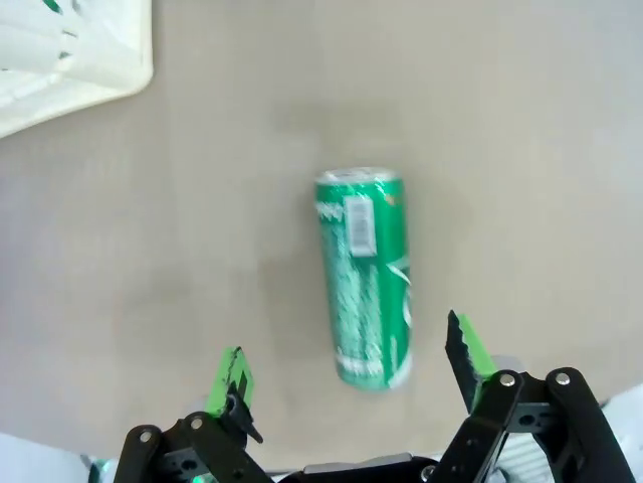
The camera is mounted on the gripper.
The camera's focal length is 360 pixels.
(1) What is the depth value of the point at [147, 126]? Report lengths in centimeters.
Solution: 21.4 cm.
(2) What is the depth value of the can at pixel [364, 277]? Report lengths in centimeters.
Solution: 19.4 cm.
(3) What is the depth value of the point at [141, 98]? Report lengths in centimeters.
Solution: 20.9 cm.
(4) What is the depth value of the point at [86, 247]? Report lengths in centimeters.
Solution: 23.4 cm.
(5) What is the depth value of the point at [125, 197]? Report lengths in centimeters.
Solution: 22.6 cm.
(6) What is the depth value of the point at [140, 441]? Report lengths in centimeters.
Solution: 8.4 cm.
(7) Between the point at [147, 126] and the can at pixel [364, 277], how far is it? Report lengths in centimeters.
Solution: 17.0 cm.
